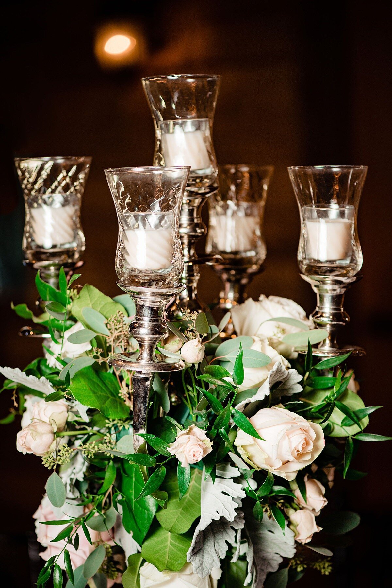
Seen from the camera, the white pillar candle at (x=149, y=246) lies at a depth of 80.4cm.
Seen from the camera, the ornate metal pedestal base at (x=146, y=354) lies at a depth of 81.7cm.
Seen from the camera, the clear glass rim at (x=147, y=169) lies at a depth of 77.7cm.
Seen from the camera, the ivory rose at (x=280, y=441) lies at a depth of 79.8cm.
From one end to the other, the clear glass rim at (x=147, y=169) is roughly 7.5cm.
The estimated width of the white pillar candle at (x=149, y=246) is 4.6cm.
